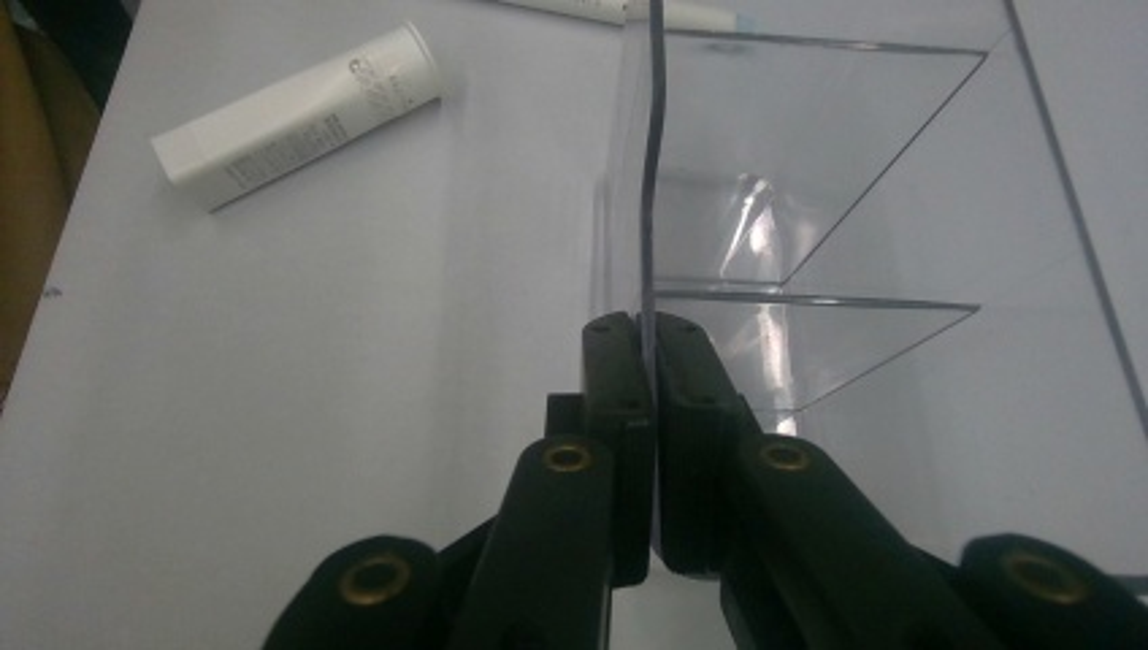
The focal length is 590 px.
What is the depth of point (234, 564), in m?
0.160
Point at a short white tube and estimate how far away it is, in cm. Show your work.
Position in the image: (253, 142)
Opposite edges: (171, 179), (432, 60)
Span in pixels = √((432 − 171)² + (179 − 60)²) = 287 px
Actual span ≈ 8.7 cm
Depth = focal length × actual span / span in pixels = 590 × 8.7 / 287 = 17.9 cm
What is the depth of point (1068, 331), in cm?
19.8
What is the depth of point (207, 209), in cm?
19.0
